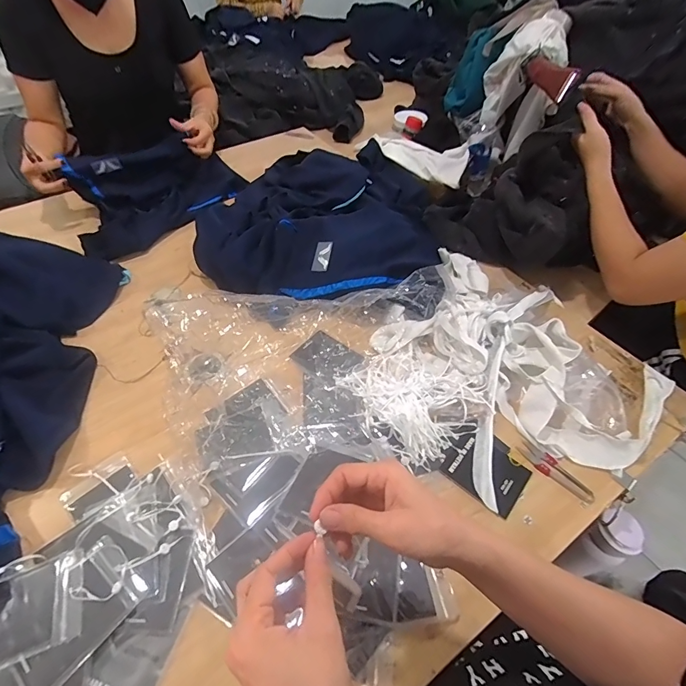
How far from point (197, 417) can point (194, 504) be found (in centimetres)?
11.0

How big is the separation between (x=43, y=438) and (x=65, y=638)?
0.827 ft

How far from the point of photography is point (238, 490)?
20.16 inches

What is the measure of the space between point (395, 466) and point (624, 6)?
1.007 metres

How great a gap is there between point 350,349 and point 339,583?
33.2cm

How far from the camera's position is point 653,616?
30.3cm

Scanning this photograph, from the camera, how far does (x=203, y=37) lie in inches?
58.88

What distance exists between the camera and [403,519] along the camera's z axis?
0.957 feet

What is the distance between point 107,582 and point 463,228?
802 mm

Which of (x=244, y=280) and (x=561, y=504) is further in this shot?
(x=244, y=280)

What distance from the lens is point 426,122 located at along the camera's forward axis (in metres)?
0.988

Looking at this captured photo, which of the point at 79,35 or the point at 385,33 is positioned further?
the point at 385,33

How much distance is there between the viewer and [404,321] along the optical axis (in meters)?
0.665

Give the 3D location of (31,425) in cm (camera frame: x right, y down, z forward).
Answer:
(-42.7, 11.3, 54.2)

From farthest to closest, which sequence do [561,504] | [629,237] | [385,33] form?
[385,33]
[629,237]
[561,504]

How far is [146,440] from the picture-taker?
0.560m

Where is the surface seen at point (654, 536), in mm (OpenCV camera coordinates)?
(908, 565, 1154)

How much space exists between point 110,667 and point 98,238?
2.327 ft

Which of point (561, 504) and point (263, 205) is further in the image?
point (263, 205)

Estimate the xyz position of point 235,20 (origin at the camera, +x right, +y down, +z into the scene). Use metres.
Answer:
(-0.411, -1.233, 1.513)

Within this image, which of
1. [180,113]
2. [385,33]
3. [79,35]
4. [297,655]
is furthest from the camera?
[385,33]

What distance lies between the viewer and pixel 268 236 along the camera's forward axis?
0.706 m

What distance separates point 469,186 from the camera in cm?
95.2
